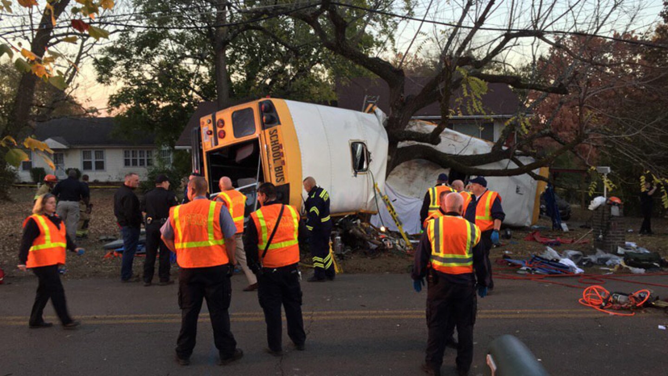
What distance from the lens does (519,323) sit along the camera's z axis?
631 cm

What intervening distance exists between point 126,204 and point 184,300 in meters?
4.28

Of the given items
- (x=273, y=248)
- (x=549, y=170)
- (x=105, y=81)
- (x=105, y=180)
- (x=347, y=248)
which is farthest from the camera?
(x=105, y=180)

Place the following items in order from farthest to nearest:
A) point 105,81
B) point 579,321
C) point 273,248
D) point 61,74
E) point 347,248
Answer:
point 105,81
point 347,248
point 579,321
point 273,248
point 61,74

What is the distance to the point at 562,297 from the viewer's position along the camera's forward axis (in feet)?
24.9

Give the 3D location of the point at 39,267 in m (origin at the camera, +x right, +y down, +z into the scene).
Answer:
(-3.37, 0.90, 5.99)

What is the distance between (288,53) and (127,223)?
1243 centimetres

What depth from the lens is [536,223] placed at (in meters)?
17.2

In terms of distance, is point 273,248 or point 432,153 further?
point 432,153

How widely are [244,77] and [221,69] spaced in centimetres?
551

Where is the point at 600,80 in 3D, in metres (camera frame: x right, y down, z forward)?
(6.72, -2.72, 13.21)

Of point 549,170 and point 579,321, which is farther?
point 549,170

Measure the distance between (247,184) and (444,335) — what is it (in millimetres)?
6645

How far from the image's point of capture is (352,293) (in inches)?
308

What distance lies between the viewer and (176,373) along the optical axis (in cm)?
482

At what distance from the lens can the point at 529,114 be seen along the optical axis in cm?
1363

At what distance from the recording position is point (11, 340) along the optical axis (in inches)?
226

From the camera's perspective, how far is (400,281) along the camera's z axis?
8.75 m

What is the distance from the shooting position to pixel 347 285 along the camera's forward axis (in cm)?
838

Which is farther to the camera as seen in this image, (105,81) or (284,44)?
(105,81)

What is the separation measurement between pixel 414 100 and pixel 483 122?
1007 cm

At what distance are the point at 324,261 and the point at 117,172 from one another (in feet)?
104

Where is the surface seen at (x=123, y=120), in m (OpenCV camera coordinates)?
(-11.14, -3.58, 27.78)
